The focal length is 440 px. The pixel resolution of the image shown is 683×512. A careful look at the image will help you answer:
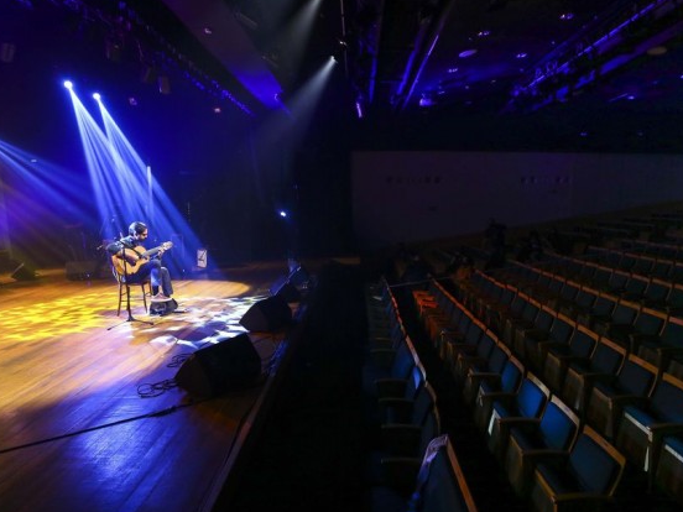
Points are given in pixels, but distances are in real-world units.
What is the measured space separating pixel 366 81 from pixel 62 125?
5.36 metres

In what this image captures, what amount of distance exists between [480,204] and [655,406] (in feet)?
24.5

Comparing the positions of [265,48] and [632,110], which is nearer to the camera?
[265,48]

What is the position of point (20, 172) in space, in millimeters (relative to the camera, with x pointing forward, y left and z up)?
(8715, 5928, 1568)

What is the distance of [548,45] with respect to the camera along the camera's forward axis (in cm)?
497

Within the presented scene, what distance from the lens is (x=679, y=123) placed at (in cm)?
871

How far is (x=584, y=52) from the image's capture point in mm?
4847

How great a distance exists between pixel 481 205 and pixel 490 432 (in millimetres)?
7680

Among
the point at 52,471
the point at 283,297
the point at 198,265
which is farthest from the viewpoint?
the point at 198,265

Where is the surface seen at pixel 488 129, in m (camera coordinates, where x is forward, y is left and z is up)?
(9.01, -3.13, 2.70)

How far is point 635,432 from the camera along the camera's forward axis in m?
2.01

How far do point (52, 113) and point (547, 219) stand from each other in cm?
949

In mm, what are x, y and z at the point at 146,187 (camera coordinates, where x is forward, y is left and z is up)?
(8841, 3727, 1339)

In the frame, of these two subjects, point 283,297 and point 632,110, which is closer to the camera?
point 283,297

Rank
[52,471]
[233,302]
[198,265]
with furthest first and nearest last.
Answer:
1. [198,265]
2. [233,302]
3. [52,471]

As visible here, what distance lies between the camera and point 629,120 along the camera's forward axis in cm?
882

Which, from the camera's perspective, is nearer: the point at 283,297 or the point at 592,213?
the point at 283,297

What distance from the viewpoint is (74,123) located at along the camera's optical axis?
312 inches

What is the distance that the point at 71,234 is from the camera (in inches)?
347

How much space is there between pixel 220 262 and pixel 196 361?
617cm

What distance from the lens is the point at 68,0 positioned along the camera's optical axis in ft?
12.0

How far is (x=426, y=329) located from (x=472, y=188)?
5.62 metres

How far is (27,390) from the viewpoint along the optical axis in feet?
10.5
